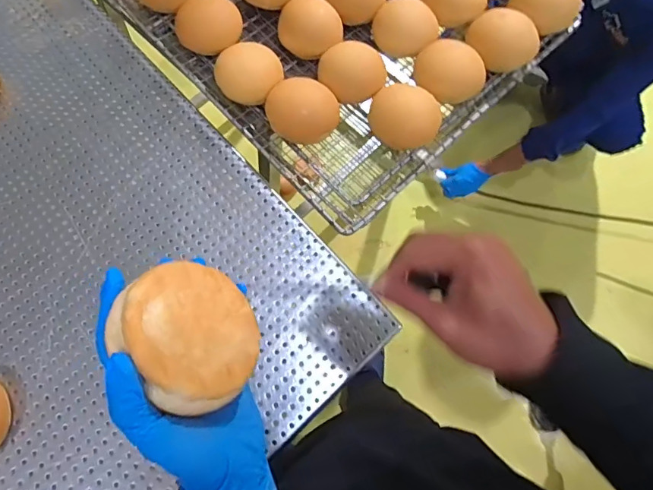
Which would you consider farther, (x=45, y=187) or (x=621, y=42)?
(x=621, y=42)

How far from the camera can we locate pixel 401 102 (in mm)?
601

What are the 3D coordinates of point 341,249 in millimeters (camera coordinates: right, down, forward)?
(41, 8, 1578)

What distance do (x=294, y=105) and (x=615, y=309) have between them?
141.8cm

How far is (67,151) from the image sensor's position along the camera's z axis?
0.60 m

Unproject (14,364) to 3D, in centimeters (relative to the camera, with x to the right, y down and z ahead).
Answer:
(-38.0, 14.4, 53.0)

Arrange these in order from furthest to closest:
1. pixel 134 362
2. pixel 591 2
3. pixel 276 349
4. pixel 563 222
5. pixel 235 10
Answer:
1. pixel 563 222
2. pixel 591 2
3. pixel 235 10
4. pixel 276 349
5. pixel 134 362

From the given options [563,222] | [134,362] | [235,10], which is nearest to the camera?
[134,362]

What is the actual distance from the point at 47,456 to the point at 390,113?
58.5 centimetres

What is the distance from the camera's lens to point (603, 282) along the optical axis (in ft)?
5.20

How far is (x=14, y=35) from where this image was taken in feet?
2.09

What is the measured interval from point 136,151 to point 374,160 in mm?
341

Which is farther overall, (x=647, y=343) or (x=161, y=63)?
(x=647, y=343)

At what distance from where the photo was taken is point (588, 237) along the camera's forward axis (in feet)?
5.24

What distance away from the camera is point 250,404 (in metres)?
0.34

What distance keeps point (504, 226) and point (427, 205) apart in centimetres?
25.2

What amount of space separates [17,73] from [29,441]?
51.1 centimetres

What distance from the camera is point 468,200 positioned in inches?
62.93

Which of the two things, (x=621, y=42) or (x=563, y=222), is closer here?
(x=621, y=42)

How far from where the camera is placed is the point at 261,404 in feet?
1.81

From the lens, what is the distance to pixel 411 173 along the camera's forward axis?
0.64m

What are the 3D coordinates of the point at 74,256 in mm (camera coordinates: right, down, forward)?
(-334, 15, 570)

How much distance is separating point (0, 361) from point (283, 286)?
1.169ft
